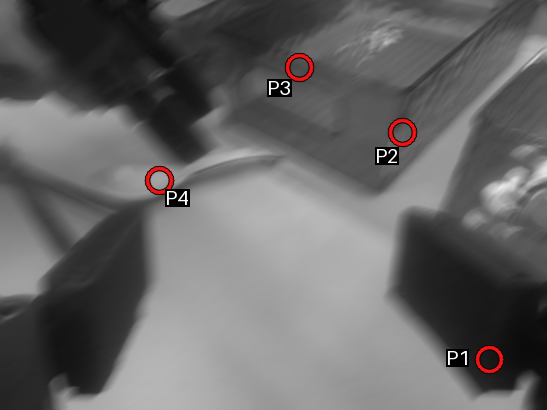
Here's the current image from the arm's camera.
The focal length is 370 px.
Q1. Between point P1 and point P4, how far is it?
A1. 22.7 centimeters

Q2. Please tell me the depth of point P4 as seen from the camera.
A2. 26.1 centimeters

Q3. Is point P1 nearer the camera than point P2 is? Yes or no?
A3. yes

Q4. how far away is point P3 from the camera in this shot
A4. 22.6 centimeters

